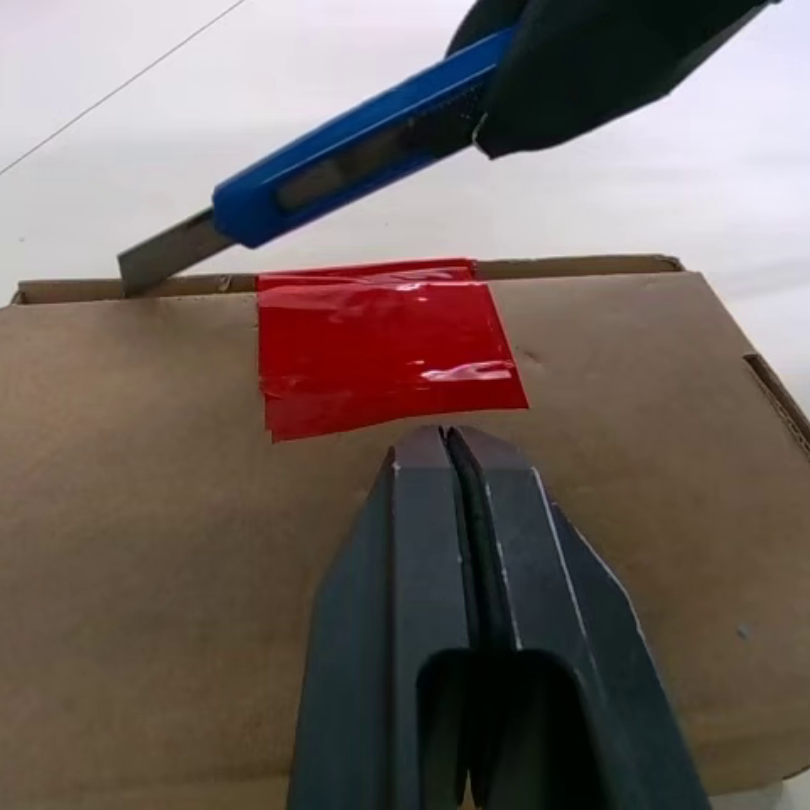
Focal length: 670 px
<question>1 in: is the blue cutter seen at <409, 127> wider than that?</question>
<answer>no</answer>
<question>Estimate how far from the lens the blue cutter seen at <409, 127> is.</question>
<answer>11.8 cm</answer>
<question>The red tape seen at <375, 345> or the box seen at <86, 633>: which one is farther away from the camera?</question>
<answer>the red tape</answer>
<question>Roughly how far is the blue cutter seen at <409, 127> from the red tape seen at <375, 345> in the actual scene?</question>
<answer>4.2 cm</answer>
